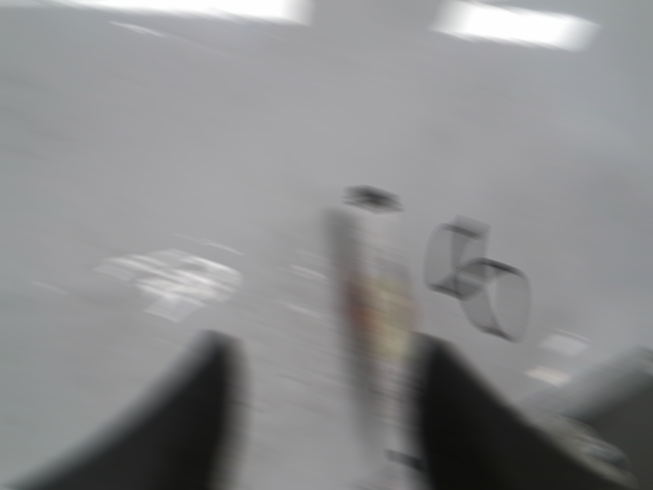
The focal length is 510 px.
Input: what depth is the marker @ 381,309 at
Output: 25.3 cm
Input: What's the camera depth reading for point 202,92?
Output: 22.6 cm
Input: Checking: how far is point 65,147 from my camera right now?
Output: 19.6 cm
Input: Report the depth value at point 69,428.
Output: 19.8 cm
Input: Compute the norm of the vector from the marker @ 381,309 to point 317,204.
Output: 6.1 cm
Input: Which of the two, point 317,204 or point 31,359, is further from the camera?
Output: point 317,204
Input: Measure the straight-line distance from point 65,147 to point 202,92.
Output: 6.1 cm
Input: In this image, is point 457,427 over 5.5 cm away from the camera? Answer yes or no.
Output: yes
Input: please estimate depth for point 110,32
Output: 20.4 cm
